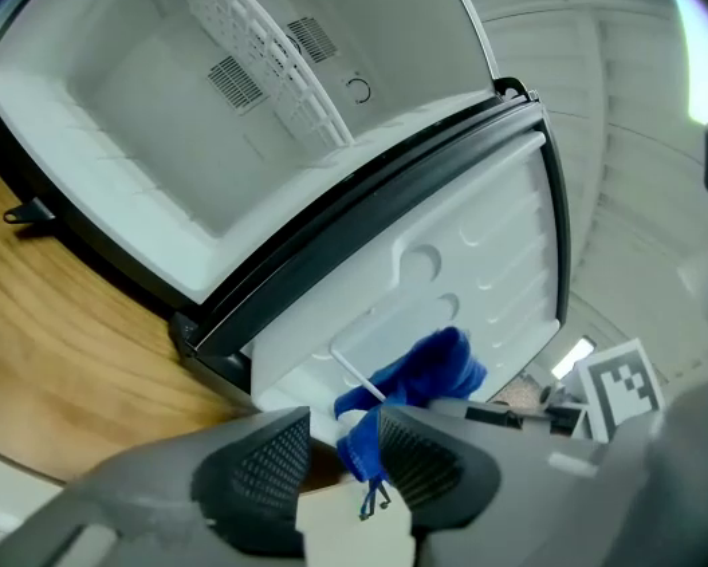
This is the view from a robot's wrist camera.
Q1. What's the range from the camera to the surface at x=229, y=178, in inches? Roughly is fine. Digits only.
A1. 11

Q2. Work out whether the surface at x=503, y=312 or the surface at x=467, y=290 is the more distant one.
A2. surface at x=503, y=312

Q3. depth from camera for the surface at x=225, y=351
Answer in inches. Roughly is fine. Digits only.
A3. 6

Q4. What is the distance between the camera and the surface at x=507, y=152, in inches? Roughly is fine. Digits only.
A4. 6

Q5. If I'm looking through this camera, how far away is the surface at x=233, y=162, in inches? Roughly is fine. Digits only.
A5. 11

Q6. Can you estimate how far the surface at x=173, y=362 is from the surface at x=507, y=152, in inches? Roughly is fine. Digits only.
A6. 14

